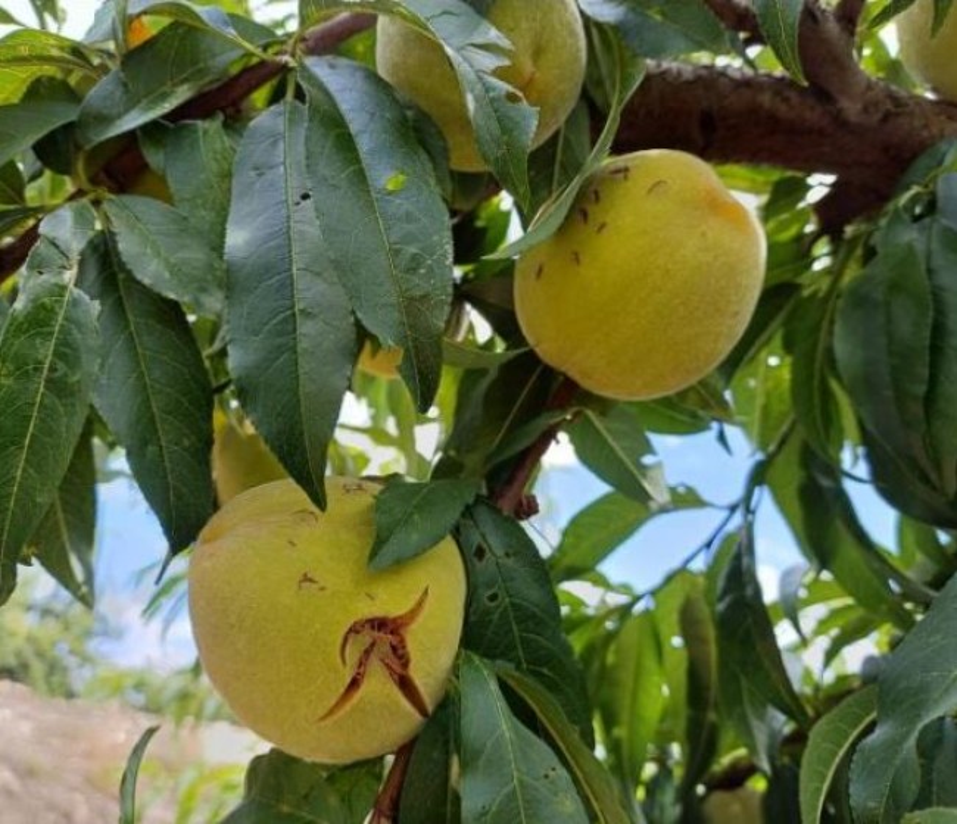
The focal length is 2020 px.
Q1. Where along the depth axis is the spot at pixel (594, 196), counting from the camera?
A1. The spot at pixel (594, 196) sits about 22 inches away.

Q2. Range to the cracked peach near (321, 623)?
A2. About 20 inches from the camera.

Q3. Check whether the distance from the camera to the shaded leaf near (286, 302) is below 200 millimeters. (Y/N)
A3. N

